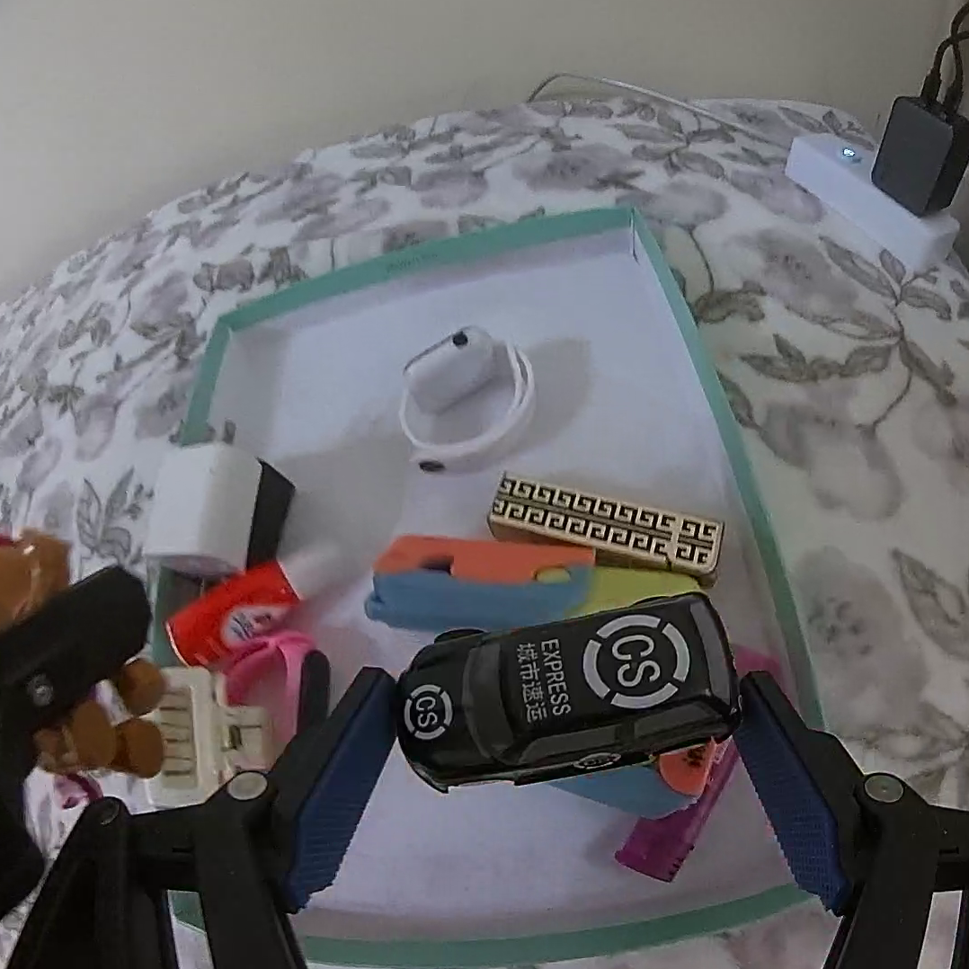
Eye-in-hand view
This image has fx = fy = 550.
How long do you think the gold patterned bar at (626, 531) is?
Around 7.8 centimetres
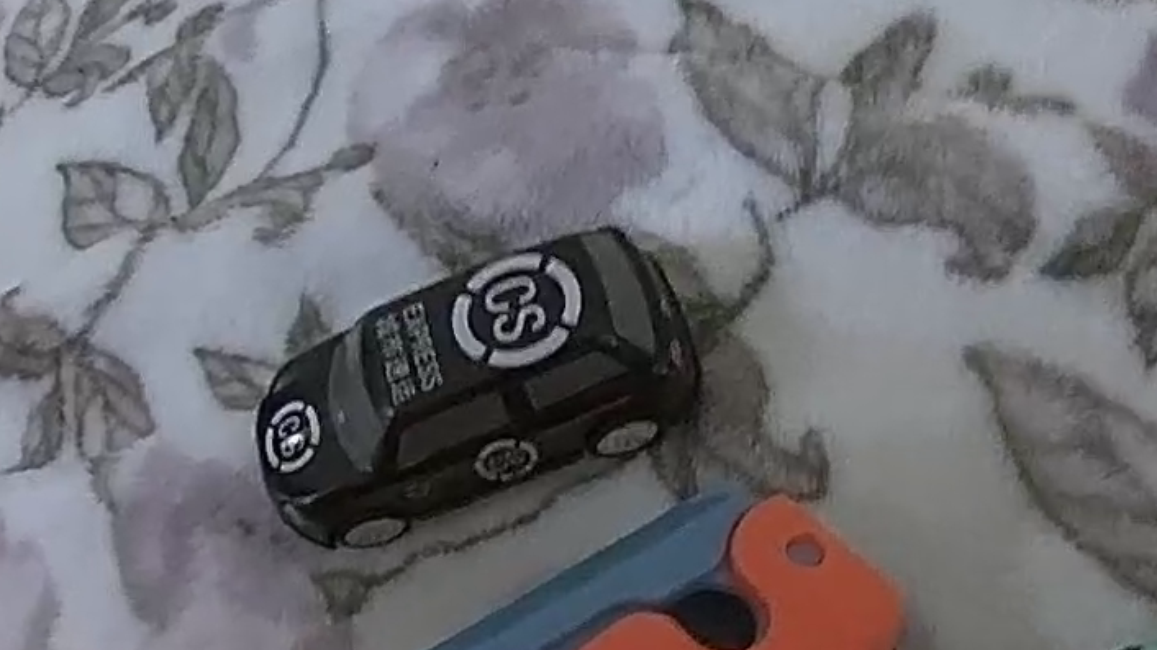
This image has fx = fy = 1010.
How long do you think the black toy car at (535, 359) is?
Around 7.1 centimetres
